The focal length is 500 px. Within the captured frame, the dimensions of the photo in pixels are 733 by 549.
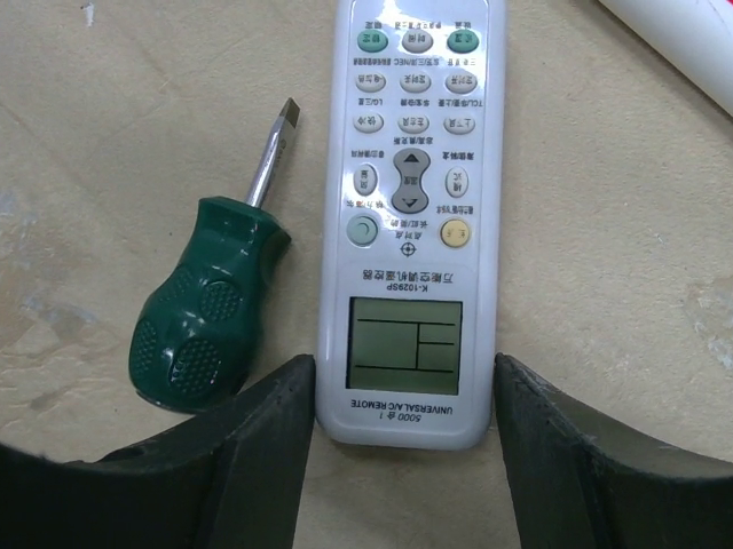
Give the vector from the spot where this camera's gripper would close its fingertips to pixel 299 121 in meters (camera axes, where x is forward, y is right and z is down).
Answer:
(0.017, -0.033, -0.078)

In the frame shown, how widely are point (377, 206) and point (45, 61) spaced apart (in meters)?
0.133

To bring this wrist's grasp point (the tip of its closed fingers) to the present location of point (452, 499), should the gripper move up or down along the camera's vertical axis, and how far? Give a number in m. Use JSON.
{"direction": "down", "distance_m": 0.041}

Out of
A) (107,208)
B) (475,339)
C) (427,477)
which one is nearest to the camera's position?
(475,339)

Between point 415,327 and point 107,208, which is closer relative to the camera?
point 415,327

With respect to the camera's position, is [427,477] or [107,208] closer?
[427,477]

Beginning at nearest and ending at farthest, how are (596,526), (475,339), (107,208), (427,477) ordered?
(596,526)
(475,339)
(427,477)
(107,208)

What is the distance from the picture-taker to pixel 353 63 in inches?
5.50

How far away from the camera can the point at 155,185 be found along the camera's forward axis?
171 millimetres

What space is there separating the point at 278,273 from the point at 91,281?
0.065 m

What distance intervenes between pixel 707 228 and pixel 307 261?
123mm

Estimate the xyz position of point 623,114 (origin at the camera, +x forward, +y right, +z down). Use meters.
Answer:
(0.146, 0.079, -0.049)

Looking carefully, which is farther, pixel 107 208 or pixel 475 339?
pixel 107 208

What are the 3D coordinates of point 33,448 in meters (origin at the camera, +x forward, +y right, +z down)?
(0.174, -0.111, 0.058)

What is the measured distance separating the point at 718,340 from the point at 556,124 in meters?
0.082

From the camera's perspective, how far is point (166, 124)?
17.2 cm

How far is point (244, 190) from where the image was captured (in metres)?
0.166

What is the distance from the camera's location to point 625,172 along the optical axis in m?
0.145

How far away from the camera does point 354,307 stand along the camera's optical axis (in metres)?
0.137

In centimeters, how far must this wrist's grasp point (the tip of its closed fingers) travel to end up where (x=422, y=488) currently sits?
3.9

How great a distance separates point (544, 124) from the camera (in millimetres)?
150

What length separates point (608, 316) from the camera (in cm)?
14.4

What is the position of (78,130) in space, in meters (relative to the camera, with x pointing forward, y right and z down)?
(0.177, -0.097, -0.049)

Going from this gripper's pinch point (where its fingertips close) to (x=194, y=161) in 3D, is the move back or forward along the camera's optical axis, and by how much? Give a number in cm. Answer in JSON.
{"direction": "forward", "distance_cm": 2.2}

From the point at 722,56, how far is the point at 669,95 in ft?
0.066

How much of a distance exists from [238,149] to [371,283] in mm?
68

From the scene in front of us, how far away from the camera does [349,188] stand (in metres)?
0.138
